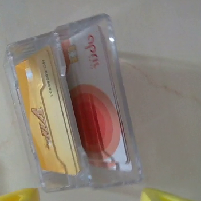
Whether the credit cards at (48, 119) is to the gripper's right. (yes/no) no
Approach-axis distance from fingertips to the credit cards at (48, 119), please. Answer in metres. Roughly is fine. 0.07 metres.
